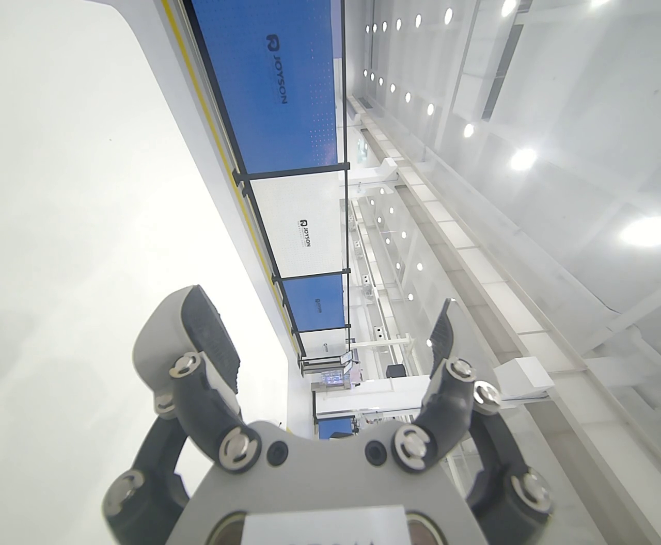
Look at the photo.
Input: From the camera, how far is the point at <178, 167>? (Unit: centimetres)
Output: 36.0
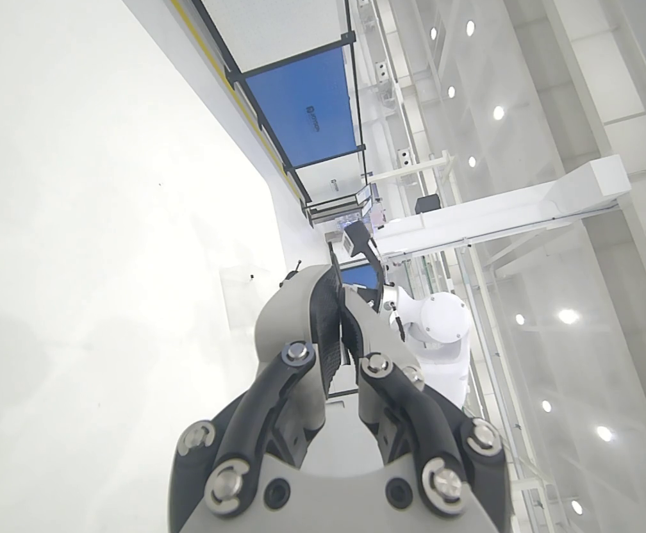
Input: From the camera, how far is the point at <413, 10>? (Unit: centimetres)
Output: 567.8
